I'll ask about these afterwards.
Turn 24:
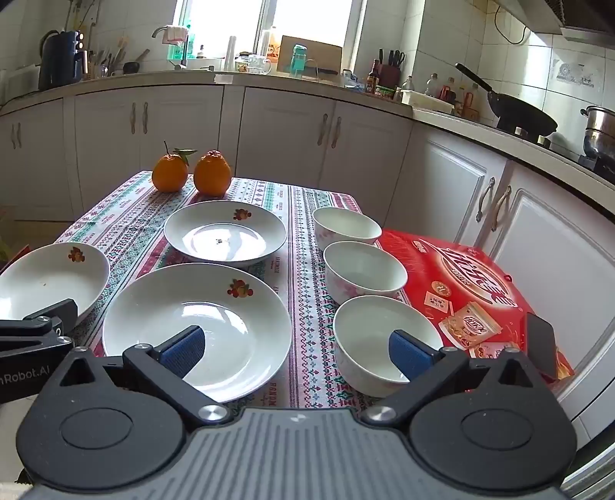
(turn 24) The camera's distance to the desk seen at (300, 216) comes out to 56.0 cm.
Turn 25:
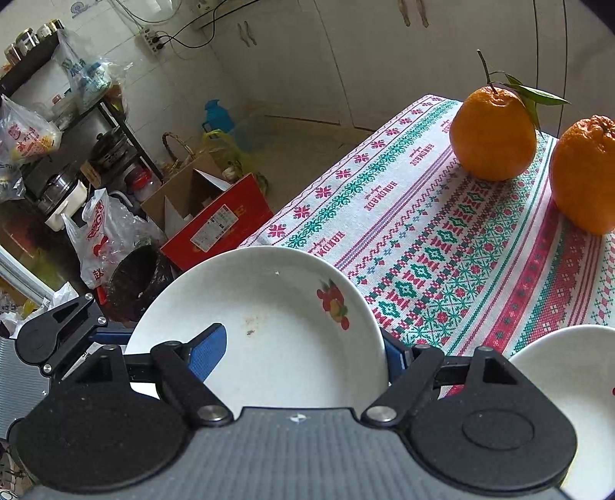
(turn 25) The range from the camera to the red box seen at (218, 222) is 72.8 cm.
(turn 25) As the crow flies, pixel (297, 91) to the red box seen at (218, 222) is 88.6 cm.
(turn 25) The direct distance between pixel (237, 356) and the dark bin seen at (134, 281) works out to 90.2 cm.
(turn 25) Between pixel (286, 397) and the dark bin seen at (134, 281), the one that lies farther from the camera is the dark bin seen at (134, 281).
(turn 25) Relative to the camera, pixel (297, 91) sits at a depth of 119.9 cm.
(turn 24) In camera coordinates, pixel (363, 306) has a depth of 28.8 cm.
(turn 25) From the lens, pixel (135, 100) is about 116.7 cm away.
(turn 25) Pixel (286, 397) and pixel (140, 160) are 150.7 cm apart.
